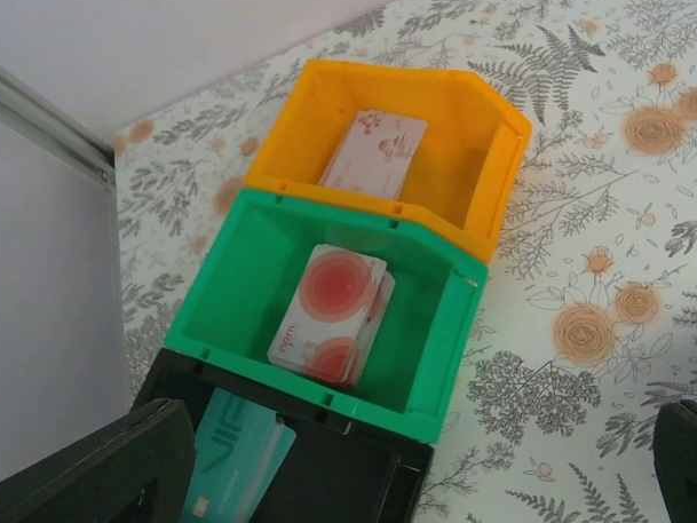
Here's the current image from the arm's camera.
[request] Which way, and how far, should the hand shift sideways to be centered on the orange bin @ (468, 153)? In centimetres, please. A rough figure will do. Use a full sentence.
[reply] Relative to the jaws, the side-to-side position of the orange bin @ (468, 153) is 4 centimeters to the right.
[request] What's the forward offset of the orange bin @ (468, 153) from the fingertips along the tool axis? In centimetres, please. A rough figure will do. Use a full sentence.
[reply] The gripper's remaining advance to be level with the orange bin @ (468, 153) is 33 centimeters.
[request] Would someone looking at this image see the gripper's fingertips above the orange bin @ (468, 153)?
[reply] No.
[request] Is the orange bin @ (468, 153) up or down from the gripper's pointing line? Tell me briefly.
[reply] It's down.
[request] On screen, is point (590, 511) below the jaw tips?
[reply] Yes.
